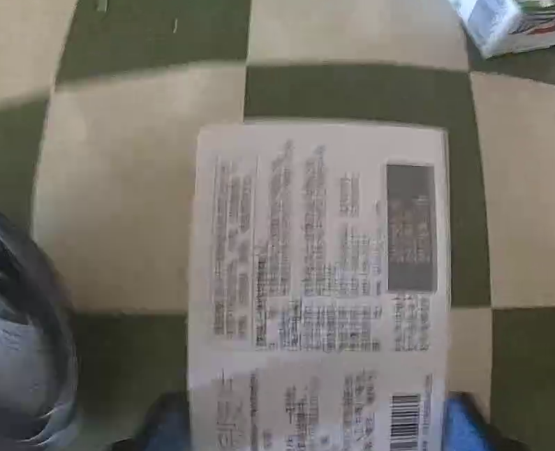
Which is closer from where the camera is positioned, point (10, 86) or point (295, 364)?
point (295, 364)

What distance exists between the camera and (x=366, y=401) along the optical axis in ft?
0.334

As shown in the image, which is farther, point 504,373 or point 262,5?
point 262,5

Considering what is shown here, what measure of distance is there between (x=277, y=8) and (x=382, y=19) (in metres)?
0.037

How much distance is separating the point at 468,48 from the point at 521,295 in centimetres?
8.9

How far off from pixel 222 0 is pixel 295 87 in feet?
0.160

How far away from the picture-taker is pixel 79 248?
0.131 meters

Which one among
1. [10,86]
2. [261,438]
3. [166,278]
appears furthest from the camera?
[10,86]

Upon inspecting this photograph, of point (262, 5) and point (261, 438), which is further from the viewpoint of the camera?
point (262, 5)

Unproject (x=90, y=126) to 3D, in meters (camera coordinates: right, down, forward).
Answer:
(-0.066, -0.036, 0.138)

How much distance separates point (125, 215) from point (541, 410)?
151 mm

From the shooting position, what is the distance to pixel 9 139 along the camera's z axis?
0.465 feet

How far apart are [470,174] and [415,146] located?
0.023 meters

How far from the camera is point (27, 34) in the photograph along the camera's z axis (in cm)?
15.2

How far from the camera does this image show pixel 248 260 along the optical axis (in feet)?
0.367

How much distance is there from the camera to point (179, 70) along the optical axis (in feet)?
0.458

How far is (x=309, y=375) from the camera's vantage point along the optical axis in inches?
4.10

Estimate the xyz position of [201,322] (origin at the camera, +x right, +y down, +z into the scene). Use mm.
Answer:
(-20, 25, 109)

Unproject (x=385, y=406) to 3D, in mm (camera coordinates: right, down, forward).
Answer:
(28, 47, 101)

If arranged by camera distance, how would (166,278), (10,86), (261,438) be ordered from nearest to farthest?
(261,438)
(166,278)
(10,86)

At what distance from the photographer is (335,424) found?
101 millimetres

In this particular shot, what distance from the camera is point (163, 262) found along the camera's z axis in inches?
5.03
